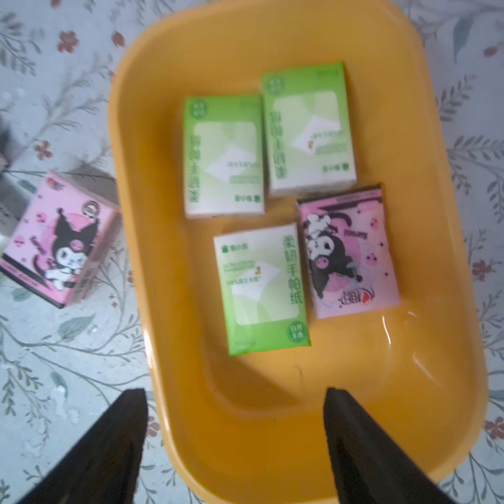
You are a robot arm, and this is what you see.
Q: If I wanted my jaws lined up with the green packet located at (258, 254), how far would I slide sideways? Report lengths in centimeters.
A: right by 1.4 cm
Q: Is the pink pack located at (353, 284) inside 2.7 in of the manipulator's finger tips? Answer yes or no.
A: no
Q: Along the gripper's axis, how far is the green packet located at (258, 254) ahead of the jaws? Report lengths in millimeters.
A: 94 mm
